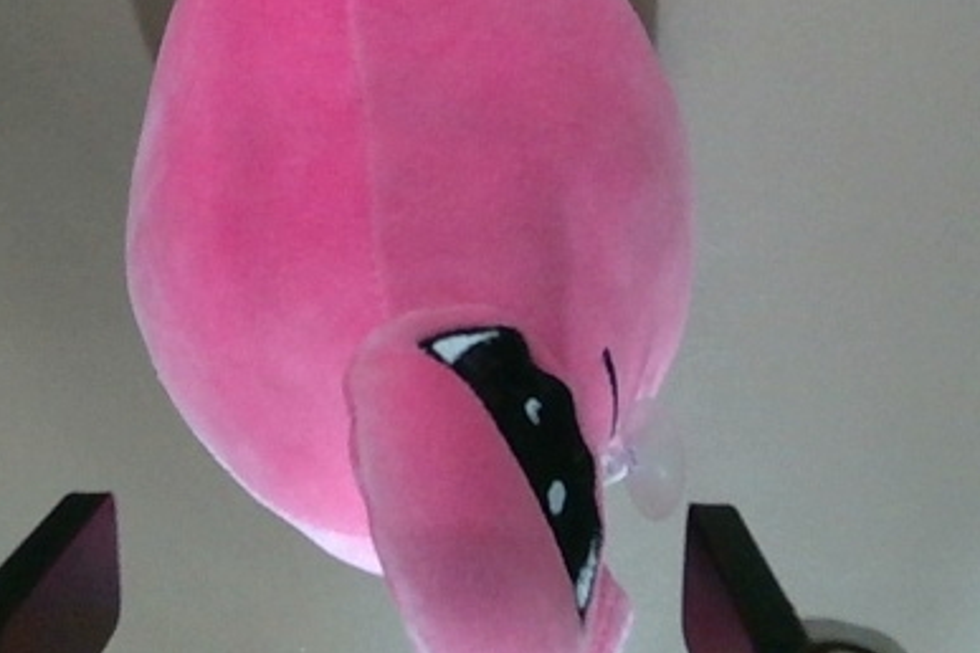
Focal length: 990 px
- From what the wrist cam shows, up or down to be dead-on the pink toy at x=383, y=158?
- Head up to aim at the pink toy at x=383, y=158.
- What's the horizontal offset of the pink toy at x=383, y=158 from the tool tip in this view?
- About 0.4 cm left.
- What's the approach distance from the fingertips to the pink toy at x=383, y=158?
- That'd be 1.5 cm.
